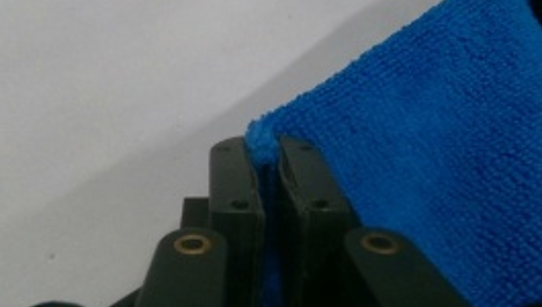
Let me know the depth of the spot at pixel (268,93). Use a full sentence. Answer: The z-distance from the camera to the spot at pixel (268,93) is 14.1 cm.
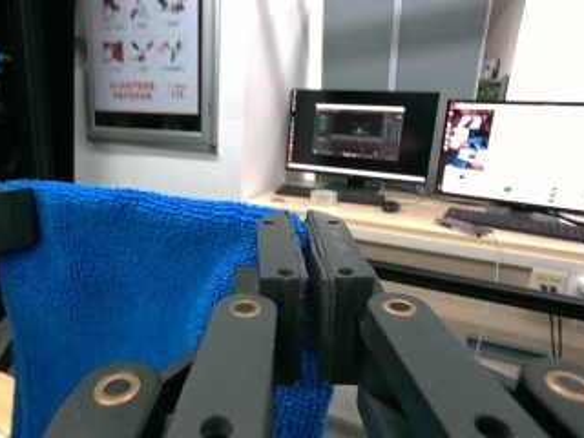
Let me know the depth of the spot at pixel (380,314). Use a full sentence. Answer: The z-distance from the camera to the spot at pixel (380,314) is 6.9 cm.
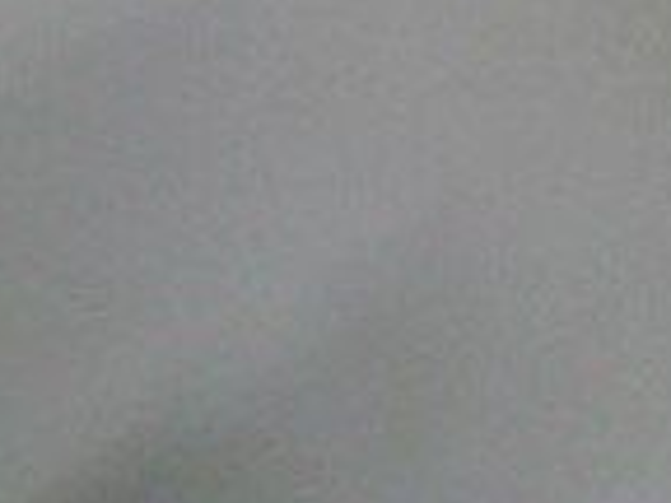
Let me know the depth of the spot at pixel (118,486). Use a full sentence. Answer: The z-distance from the camera to the spot at pixel (118,486) is 14.3 cm.
